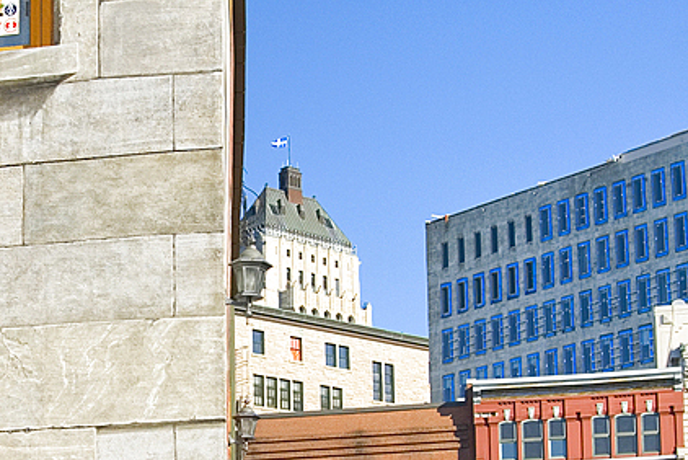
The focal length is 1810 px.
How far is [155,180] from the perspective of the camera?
33.8ft

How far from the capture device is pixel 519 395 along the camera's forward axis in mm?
79637

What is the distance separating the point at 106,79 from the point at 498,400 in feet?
230

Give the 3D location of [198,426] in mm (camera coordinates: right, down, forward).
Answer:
(-806, 1087, 9951)

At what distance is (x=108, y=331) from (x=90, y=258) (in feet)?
1.50

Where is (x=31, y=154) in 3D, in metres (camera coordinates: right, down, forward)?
(-1.81, -0.44, 10.43)

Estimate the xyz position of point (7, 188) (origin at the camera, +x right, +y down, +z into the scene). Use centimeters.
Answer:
(-195, -24, 1041)

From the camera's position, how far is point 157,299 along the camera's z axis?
10.1 metres

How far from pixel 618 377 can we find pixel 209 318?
7126cm

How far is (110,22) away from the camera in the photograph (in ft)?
34.7

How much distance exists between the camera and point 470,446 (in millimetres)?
79708

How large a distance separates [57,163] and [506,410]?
7006cm

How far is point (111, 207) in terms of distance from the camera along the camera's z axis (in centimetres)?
1029

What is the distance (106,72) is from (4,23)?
2.83 feet

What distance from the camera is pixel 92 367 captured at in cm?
1006

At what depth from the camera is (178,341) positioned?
1003 cm

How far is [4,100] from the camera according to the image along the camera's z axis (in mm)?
10550

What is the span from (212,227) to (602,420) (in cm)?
7059
